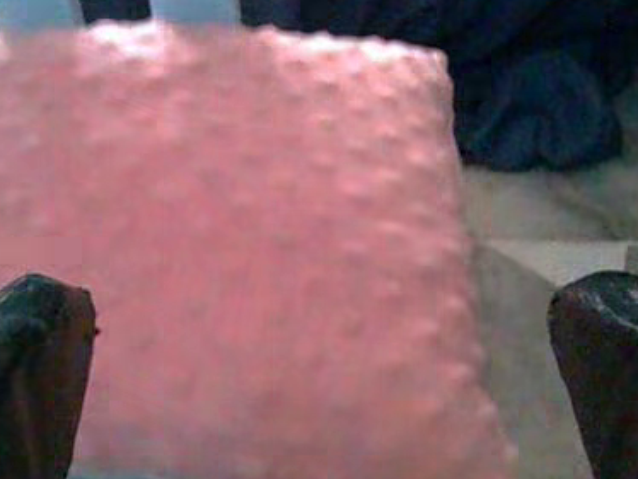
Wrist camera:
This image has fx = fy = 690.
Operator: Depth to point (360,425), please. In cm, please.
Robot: 21.7
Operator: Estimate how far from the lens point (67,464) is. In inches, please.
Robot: 3.6
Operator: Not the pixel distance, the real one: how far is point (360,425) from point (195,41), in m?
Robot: 0.198
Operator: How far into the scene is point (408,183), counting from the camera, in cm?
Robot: 27.8
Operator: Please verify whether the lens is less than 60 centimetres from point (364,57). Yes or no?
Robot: Yes.
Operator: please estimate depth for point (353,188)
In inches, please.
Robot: 10.5
